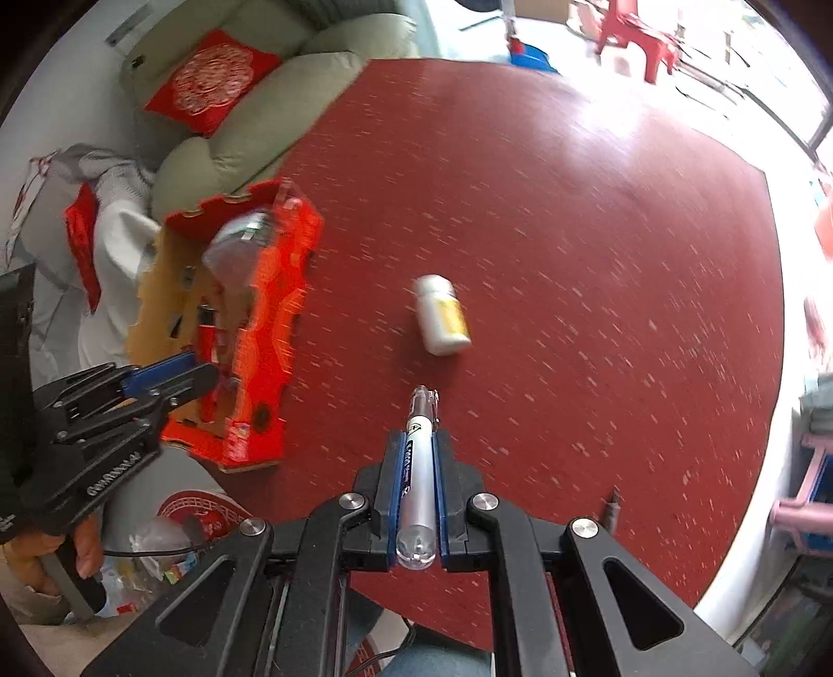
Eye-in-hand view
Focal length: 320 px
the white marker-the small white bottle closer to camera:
The white marker.
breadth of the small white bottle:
3.7 cm.
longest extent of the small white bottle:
7.1 cm.
